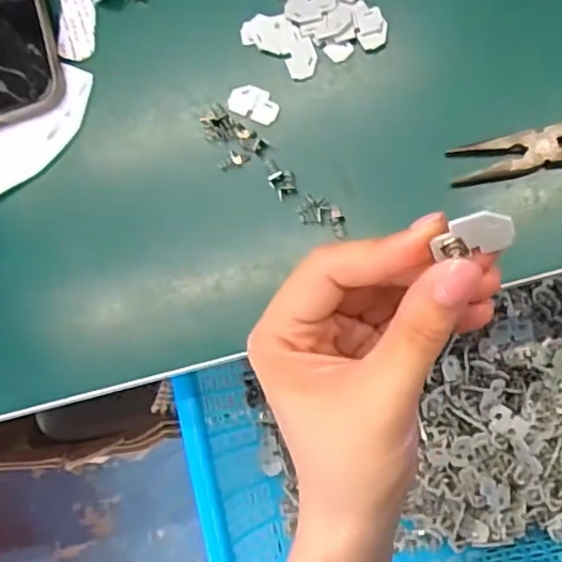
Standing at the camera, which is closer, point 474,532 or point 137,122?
point 137,122

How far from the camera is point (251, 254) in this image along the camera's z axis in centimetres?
32.4

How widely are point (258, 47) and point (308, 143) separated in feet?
0.18

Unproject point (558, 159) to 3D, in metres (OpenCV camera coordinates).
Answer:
(0.128, -0.056, 0.286)

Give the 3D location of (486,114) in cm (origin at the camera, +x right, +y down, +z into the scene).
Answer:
(10.1, -8.1, 30.6)

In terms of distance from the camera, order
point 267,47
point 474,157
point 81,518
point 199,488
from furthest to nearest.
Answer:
point 81,518 > point 199,488 > point 267,47 > point 474,157

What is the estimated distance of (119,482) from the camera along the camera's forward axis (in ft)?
3.51

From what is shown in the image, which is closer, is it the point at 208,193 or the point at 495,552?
the point at 208,193

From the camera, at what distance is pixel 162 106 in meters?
0.34

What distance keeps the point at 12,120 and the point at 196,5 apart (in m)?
0.12

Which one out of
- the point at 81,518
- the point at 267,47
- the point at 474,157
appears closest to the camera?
the point at 474,157

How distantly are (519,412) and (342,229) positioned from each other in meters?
0.18

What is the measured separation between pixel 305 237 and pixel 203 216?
5.5 cm

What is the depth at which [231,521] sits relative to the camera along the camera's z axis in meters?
0.37

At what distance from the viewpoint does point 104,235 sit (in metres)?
0.35

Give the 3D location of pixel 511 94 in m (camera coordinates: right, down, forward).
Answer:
(0.113, -0.091, 0.305)

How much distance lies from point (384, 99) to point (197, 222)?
0.11 m

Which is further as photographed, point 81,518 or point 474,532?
point 81,518

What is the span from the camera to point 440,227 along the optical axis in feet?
0.66

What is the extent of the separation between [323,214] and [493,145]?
0.284ft

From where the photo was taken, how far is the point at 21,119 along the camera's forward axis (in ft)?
1.19

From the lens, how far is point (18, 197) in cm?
36.2

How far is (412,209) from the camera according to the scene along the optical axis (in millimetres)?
307
